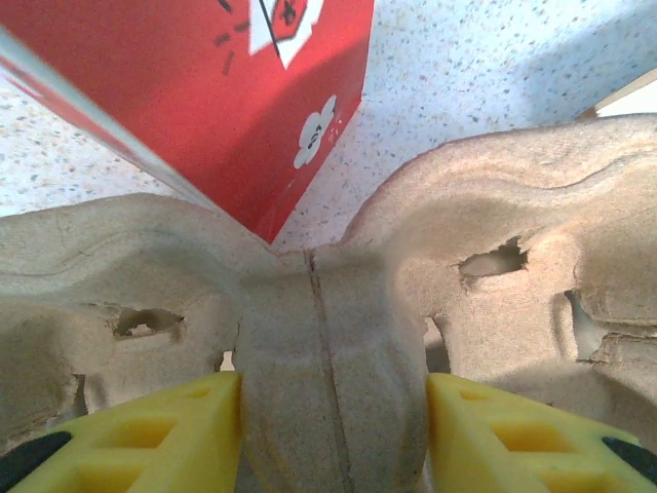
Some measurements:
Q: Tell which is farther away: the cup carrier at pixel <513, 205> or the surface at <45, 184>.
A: The surface at <45, 184>
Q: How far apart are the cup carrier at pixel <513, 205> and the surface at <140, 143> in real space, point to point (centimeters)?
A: 8.1 centimeters
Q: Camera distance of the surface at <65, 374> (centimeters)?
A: 10.5 centimeters
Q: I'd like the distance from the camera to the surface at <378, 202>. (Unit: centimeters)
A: 8.1 centimeters
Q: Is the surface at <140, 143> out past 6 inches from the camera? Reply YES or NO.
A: NO
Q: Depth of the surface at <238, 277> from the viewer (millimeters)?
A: 82 millimeters
